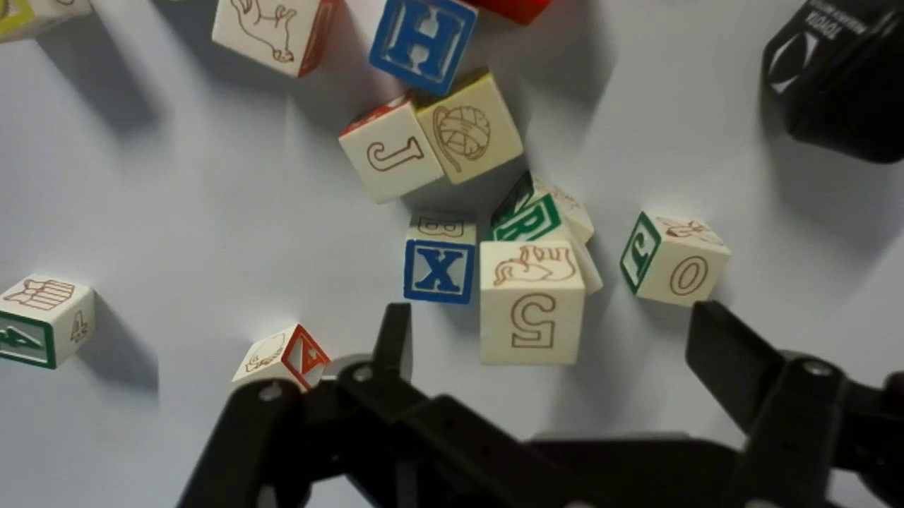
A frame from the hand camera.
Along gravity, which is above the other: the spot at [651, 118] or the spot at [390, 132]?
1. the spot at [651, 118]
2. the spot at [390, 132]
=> 2
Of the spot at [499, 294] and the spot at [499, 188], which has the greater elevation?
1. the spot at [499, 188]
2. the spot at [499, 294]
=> 2
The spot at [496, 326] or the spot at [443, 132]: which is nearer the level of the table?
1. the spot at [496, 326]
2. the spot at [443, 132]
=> 2
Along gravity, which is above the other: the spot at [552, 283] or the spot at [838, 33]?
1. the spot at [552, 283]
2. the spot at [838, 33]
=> 1
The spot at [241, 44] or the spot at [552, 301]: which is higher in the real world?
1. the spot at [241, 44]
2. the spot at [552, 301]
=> 2
